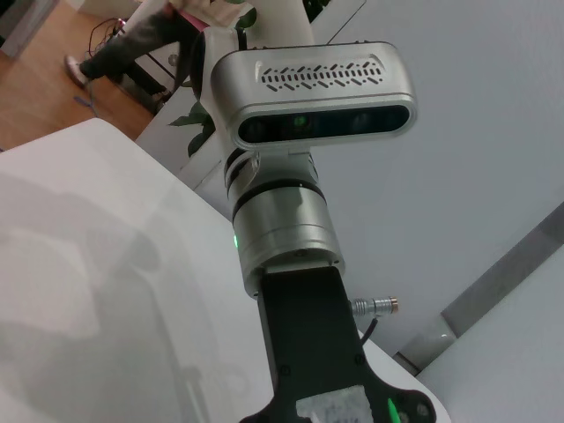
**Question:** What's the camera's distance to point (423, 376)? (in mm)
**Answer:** About 760 mm.

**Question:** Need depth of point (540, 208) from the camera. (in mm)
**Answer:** About 685 mm.

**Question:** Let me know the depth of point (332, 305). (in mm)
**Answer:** About 228 mm.

